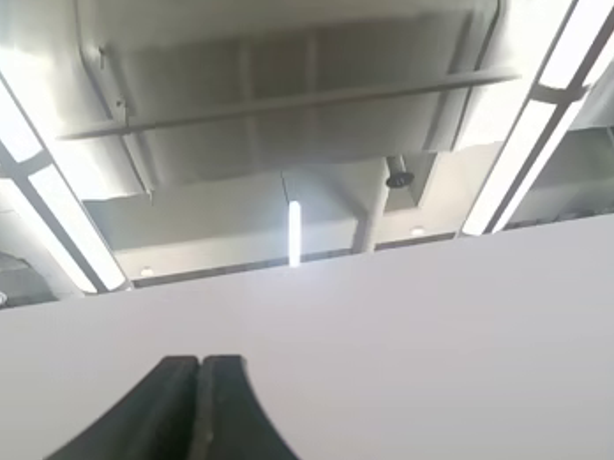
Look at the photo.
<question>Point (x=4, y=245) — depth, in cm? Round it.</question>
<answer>roughly 346 cm</answer>
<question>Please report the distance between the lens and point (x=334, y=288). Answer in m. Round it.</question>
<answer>roughly 0.63 m</answer>
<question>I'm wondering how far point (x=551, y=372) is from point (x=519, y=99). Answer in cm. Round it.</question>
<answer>roughly 238 cm</answer>
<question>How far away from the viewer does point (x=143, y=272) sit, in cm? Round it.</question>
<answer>roughly 465 cm</answer>
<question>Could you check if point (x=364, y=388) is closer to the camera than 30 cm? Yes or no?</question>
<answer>no</answer>
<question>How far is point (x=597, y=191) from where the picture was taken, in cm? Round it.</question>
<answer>roughly 487 cm</answer>
